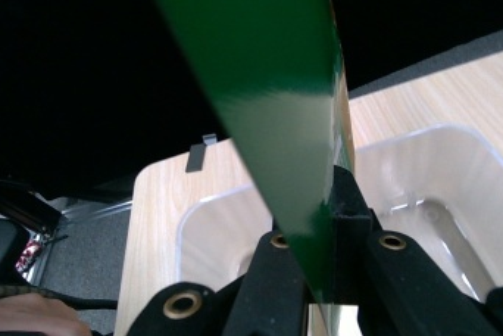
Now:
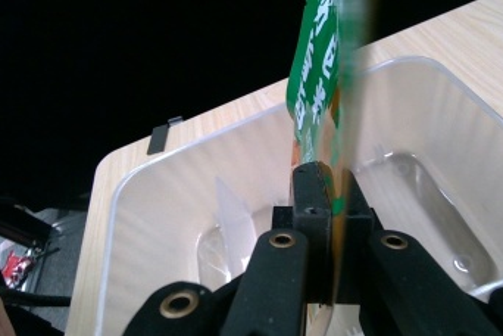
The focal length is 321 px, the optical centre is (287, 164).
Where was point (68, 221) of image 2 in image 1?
[77, 210]
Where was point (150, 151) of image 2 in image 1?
[189, 168]
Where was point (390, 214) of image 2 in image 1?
hidden
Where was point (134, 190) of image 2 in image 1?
[195, 222]
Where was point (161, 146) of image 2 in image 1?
[199, 165]
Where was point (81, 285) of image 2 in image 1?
[126, 293]
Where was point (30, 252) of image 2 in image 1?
[38, 237]
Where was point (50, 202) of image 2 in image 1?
[65, 190]
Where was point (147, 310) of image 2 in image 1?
on the gripper
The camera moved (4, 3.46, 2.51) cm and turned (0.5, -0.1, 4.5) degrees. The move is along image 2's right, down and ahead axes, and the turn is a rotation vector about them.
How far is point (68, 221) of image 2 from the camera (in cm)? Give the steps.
Same point in image 1: (77, 210)
Lens distortion: small
Without the rotation = (77, 210) rotated by (-0.5, 0.1, -4.5) degrees = (82, 229)
Parallax in x = 82 - 68 = 14 px
Pixels from centre = 82 - 287 = -205 px
Depth = (focal length × move right - pixels from centre × move ahead) / parallax = (321 × 4 - (-205) × 2.51) / 14 = (1284 - (-514.55)) / 14 = 1798.55 / 14 = 128.5 cm
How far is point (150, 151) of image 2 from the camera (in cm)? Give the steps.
Same point in image 1: (189, 168)
Lens distortion: small
Without the rotation = (189, 168) rotated by (-0.5, 0.1, -4.5) degrees = (190, 178)
Parallax in x = 190 - 150 = 40 px
Pixels from centre = 190 - 287 = -97 px
Depth = (focal length × move right - pixels from centre × move ahead) / parallax = (321 × 4 - (-97) × 2.51) / 40 = (1284 - (-243.47)) / 40 = 1527.47 / 40 = 38.2 cm
